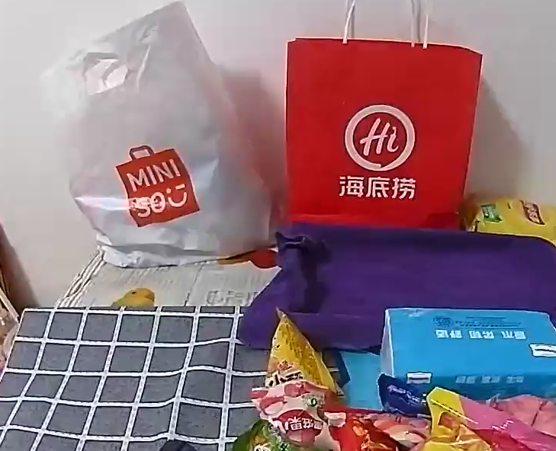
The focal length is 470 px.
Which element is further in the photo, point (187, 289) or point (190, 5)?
point (190, 5)

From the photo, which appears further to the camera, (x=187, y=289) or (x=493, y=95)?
(x=493, y=95)

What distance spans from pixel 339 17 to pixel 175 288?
1.329 feet

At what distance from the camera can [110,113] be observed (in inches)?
19.98

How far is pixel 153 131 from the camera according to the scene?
523mm

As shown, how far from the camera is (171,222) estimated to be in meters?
0.579

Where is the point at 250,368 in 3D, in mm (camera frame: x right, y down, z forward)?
(-28, 130, 422)

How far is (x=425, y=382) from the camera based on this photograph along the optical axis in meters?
0.326

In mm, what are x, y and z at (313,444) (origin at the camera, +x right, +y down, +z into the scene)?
(22, 162, 323)

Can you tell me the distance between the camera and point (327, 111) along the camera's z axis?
21.87 inches

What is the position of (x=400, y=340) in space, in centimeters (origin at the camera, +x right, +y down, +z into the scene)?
(9.6, 9.2, 35.7)

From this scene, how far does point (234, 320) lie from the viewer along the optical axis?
18.72 inches

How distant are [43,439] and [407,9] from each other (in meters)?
0.640

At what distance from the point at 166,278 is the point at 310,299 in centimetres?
20.0

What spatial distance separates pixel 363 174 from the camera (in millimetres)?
584

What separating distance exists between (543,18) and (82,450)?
0.746 meters

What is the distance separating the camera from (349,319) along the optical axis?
1.384 ft

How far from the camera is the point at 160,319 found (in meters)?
0.479

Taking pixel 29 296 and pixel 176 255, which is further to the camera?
pixel 29 296

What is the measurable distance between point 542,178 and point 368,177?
0.306m

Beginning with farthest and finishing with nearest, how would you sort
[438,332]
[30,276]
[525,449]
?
1. [30,276]
2. [438,332]
3. [525,449]

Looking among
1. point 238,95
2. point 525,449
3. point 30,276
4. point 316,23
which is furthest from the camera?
point 30,276

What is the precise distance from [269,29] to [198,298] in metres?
0.363
